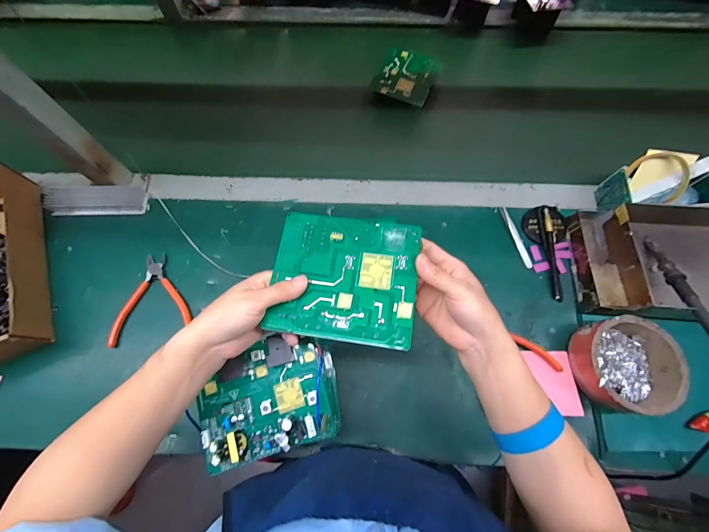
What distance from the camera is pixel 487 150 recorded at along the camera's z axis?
0.607 meters

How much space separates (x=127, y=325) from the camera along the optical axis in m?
0.482

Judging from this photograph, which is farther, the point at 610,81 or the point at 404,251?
the point at 610,81

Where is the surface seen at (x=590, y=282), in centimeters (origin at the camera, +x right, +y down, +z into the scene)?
(34.8, 2.5, 46.9)

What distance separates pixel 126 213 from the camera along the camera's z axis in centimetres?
53.6

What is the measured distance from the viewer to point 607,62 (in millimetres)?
664

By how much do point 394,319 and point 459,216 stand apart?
33.4 centimetres

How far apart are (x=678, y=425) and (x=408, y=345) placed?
1.522 feet

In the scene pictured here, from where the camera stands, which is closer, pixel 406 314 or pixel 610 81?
pixel 406 314

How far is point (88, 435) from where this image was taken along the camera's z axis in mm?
247

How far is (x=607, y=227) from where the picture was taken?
1.644 feet

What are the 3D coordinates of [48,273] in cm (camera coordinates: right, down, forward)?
(-48.2, 1.2, 50.0)

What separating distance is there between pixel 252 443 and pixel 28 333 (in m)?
0.369

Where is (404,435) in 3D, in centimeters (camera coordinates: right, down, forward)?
(7.0, 23.5, 44.0)

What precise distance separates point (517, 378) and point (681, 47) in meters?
0.879

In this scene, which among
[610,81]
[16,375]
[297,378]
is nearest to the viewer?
[297,378]

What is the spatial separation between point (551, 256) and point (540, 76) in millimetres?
414

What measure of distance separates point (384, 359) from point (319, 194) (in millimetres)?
300

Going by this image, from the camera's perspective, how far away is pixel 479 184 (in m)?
0.562

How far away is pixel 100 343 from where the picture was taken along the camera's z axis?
472mm

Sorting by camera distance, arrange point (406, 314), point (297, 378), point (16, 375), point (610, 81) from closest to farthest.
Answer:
1. point (406, 314)
2. point (297, 378)
3. point (16, 375)
4. point (610, 81)

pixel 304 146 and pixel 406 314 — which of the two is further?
pixel 304 146

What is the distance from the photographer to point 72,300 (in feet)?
1.622
